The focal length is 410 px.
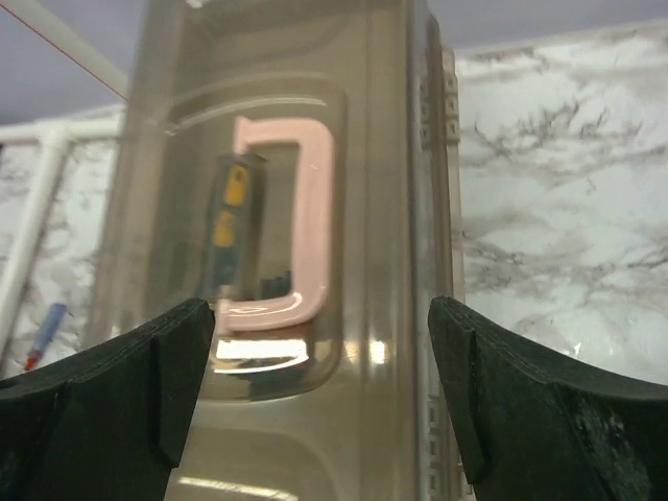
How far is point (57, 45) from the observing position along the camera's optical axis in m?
0.371

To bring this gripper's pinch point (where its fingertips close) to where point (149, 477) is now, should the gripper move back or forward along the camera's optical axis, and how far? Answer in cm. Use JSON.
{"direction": "back", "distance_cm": 4.9}

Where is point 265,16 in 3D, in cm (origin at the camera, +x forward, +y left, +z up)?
(25.7, 4.5, 15.0)

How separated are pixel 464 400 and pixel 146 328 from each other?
8.9 cm

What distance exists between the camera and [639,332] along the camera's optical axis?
13.08 inches

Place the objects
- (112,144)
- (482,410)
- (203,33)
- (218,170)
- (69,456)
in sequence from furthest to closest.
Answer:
(112,144) → (203,33) → (218,170) → (482,410) → (69,456)

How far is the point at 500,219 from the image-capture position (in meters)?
0.388

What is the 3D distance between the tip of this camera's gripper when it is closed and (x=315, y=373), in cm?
5.1

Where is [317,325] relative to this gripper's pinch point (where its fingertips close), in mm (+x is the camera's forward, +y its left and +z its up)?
(42, 3, -14)

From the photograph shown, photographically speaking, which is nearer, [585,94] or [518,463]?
[518,463]

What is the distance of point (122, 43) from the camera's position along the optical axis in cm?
46.6

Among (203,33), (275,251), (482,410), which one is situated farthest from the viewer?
(203,33)

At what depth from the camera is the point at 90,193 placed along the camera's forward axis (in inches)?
21.68

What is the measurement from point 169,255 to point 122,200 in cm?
5.4

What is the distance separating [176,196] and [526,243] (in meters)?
0.302

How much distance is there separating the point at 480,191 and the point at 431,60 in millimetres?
163

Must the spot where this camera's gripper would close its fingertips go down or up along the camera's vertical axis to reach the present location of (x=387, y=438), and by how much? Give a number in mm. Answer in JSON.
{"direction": "down", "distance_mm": 58}

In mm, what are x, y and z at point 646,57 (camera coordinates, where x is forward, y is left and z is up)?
(386, -295, 185)

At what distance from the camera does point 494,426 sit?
91 millimetres

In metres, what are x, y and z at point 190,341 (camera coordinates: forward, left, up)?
(0.128, 0.046, -0.028)

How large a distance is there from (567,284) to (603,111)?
0.172m

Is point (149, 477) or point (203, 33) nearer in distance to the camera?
point (149, 477)

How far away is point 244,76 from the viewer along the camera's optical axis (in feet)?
0.807

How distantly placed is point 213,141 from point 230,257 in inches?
2.91

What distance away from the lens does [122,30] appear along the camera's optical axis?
448mm

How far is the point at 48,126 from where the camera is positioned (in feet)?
1.842
